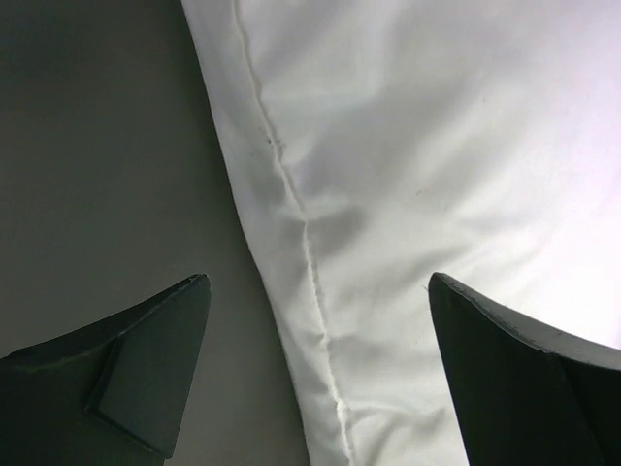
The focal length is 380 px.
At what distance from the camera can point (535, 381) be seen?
75 millimetres

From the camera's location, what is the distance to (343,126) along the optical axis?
198 millimetres

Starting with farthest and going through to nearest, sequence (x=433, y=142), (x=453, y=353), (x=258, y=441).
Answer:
(x=258, y=441)
(x=433, y=142)
(x=453, y=353)

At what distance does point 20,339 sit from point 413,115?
0.895ft

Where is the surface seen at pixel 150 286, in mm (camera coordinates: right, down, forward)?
(-120, 39, 275)

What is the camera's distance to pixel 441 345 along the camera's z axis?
0.135 meters

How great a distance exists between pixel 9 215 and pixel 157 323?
0.186 metres

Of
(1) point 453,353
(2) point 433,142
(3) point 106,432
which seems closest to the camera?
(3) point 106,432

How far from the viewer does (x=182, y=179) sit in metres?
0.273

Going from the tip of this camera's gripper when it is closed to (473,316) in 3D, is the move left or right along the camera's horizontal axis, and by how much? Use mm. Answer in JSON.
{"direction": "right", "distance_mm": 43}

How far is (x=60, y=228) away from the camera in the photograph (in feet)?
0.779

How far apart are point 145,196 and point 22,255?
79 mm

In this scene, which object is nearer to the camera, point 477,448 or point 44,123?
point 477,448

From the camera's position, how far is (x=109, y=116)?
241 mm

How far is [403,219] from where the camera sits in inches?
8.16

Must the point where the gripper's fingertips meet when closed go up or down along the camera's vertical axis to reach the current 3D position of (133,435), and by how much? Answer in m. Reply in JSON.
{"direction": "down", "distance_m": 0.029}

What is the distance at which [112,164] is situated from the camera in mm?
246

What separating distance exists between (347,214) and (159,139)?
0.476ft

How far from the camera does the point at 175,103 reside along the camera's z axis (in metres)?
0.259

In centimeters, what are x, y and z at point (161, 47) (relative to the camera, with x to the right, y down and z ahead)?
(-10.2, -12.3, 24.8)

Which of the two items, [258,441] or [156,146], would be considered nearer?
[156,146]

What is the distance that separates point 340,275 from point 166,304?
0.410 ft

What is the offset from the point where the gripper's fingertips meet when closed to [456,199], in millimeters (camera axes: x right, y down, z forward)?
(76, -38, 56)

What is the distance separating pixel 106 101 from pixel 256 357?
23.4 cm

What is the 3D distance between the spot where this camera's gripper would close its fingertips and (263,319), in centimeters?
19.9

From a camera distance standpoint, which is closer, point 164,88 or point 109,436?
point 109,436

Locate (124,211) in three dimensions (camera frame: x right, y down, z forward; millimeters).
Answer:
(-130, -15, 256)
